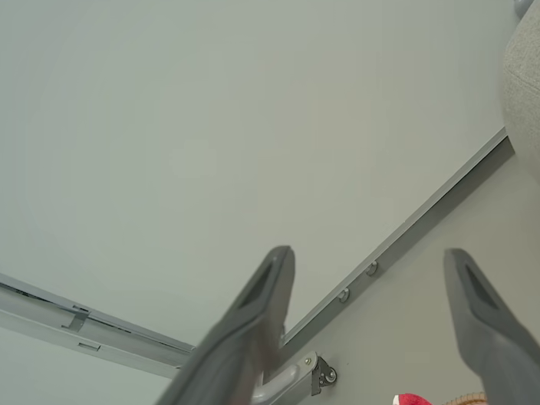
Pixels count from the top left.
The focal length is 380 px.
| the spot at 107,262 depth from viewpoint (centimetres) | 79.0 |
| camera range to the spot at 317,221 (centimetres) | 72.9 |
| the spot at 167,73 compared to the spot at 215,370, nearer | spot at 215,370 |
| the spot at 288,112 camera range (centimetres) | 62.4 |
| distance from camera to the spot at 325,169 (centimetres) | 67.3 |
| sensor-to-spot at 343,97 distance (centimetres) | 60.5 |
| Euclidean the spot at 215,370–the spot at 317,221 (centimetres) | 66.4 |
